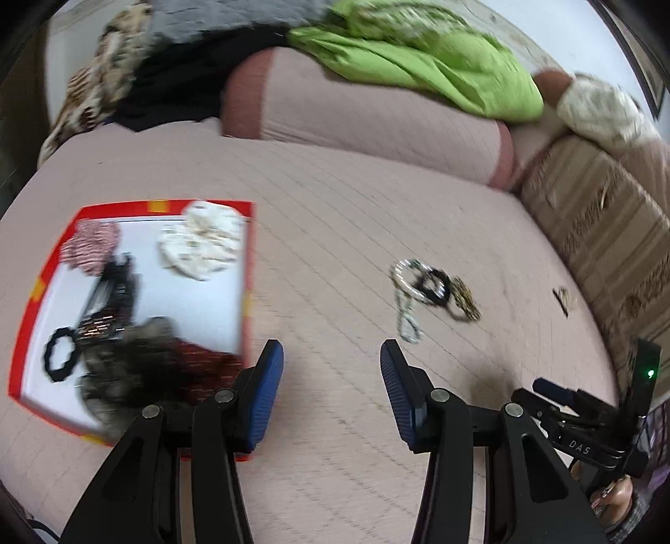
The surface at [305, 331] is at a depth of 23.5 cm.
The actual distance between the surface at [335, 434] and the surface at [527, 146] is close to 89.1 cm.
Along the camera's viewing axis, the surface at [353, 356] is 23.1 cm out.
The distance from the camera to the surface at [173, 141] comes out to 38.8 cm.
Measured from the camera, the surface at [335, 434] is 18.1 cm away.
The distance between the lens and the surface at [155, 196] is 29.7 cm.
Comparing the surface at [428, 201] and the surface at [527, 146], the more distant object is the surface at [527, 146].
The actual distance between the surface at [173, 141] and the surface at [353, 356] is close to 51.1 cm.
